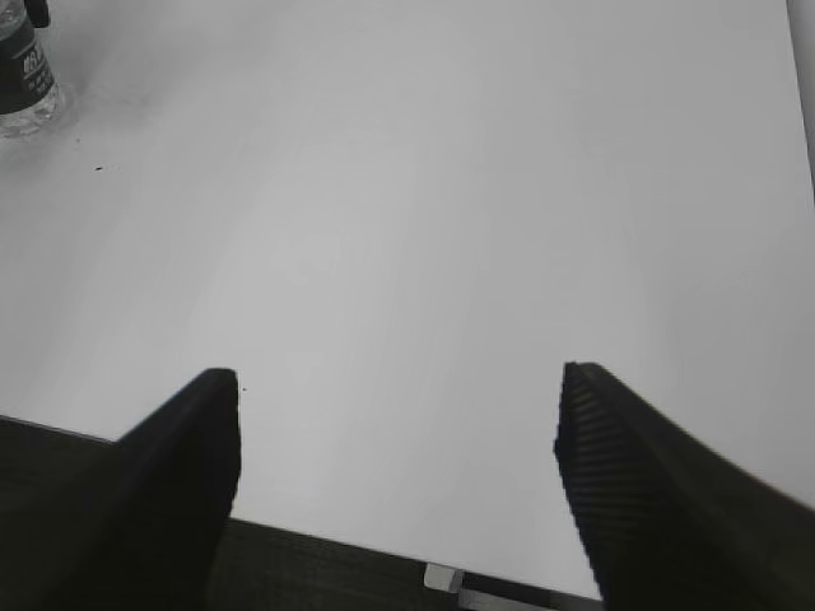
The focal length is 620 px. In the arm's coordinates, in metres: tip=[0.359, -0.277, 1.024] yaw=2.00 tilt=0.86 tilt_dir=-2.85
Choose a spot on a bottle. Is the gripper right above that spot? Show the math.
Bottle: pixel (29, 92)
Going straight down, the gripper lands at: (322, 511)
Offset right in the picture ≈ -0.190 m
Offset up in the picture ≈ 0.241 m
Picture right, in the arm's axes = (cos(yaw), sin(yaw)) = (cos(2.00), sin(2.00)) = (-0.416, 0.909)
Picture up, in the arm's axes = (-sin(yaw), cos(yaw)) = (-0.909, -0.416)
Move = offset right · picture right + offset up · picture up = -0.190 · (-0.416, 0.909) + 0.241 · (-0.909, -0.416) = (-0.140, -0.273) m
Target = tip + move = (0.359, -0.277) + (-0.140, -0.273) = (0.219, -0.550) m
Length of the move = √((-0.140)² + (-0.273)²) = 0.307 m
Lined up (within 0.02 m)? 0.307 ≥ 0.02, so no
